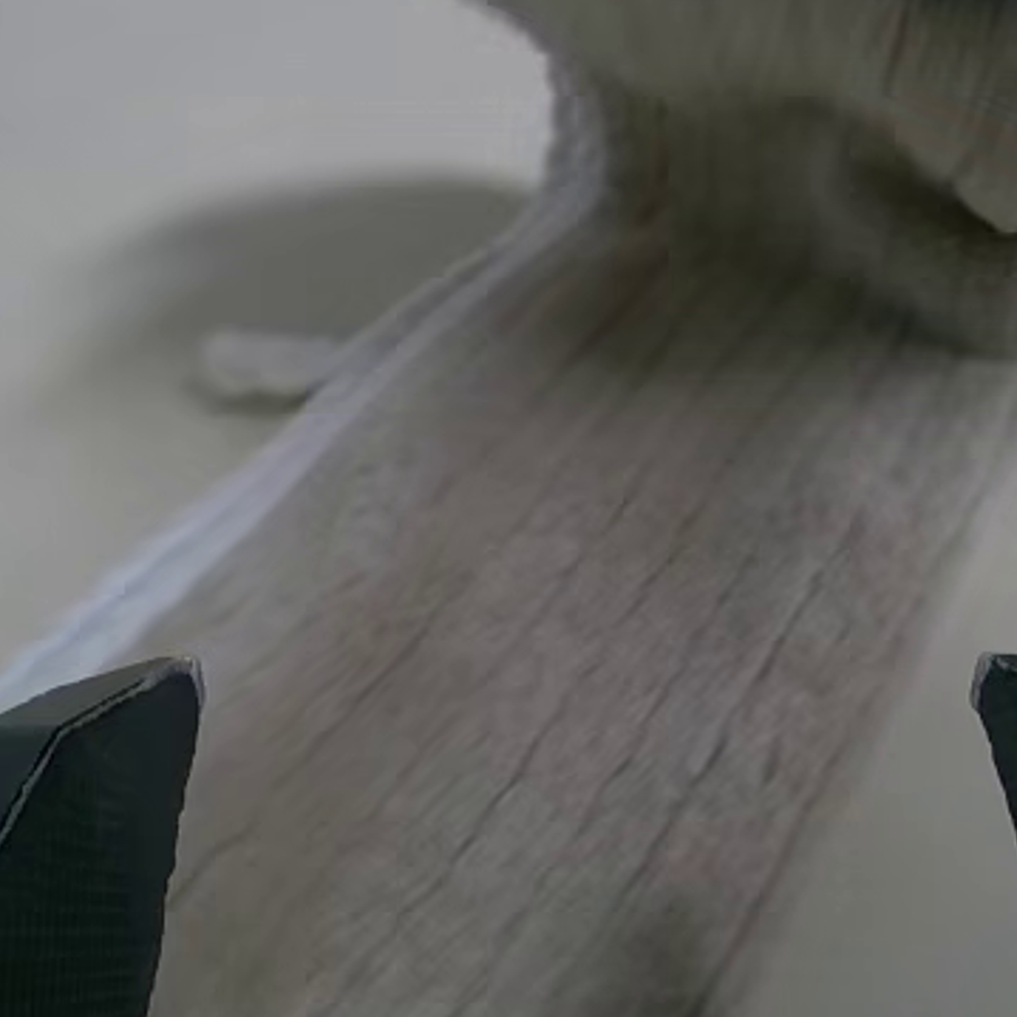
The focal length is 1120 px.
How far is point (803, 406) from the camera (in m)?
0.197
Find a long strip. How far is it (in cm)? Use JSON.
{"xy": [573, 769], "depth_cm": 14.4}
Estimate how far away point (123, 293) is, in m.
0.231
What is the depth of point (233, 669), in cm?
15.5
